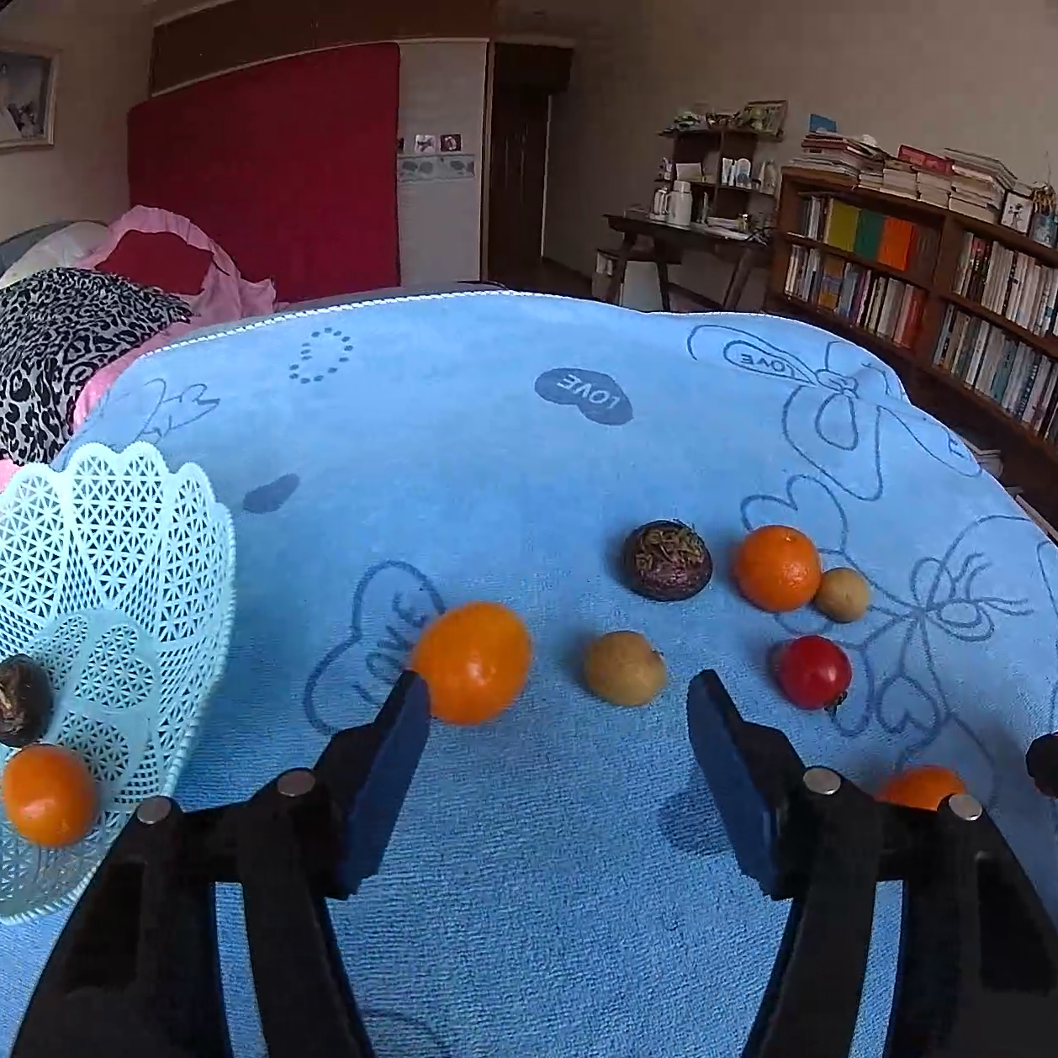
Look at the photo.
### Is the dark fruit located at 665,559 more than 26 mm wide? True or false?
true

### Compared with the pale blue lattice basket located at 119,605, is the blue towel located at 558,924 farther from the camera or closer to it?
closer

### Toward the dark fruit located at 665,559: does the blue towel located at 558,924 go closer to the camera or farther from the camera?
farther

